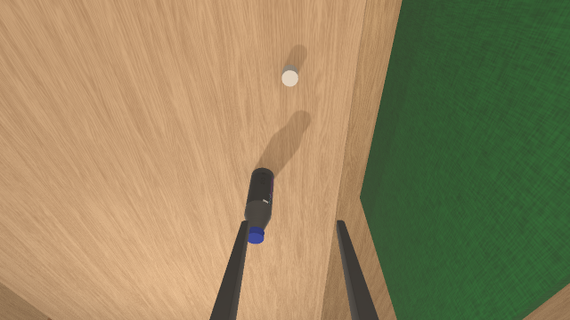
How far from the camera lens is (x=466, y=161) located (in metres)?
0.649

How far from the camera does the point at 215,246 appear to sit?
0.703 metres

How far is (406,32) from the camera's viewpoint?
0.974 m

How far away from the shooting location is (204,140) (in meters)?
0.491

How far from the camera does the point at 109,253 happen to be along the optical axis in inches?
28.81

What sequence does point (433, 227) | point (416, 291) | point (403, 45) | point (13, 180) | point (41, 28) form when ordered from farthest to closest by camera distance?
point (403, 45)
point (416, 291)
point (433, 227)
point (13, 180)
point (41, 28)

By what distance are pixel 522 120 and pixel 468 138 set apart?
0.153m

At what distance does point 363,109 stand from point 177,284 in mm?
1113

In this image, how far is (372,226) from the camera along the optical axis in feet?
4.631

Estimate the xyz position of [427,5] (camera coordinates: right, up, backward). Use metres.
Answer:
(0.464, 0.501, -0.821)

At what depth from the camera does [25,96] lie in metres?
0.442

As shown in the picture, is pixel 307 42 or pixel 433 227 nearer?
pixel 307 42

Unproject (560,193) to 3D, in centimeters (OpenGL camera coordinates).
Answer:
(45.9, -5.6, -42.2)

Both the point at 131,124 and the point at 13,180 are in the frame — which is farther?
the point at 13,180

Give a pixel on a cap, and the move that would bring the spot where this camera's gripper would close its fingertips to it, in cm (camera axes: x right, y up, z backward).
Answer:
(289,76), offset (0.3, 16.5, -24.0)

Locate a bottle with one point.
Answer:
[259,204]

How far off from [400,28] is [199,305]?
1.327m

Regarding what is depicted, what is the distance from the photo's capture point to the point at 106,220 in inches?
25.21

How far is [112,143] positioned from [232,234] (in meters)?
0.348
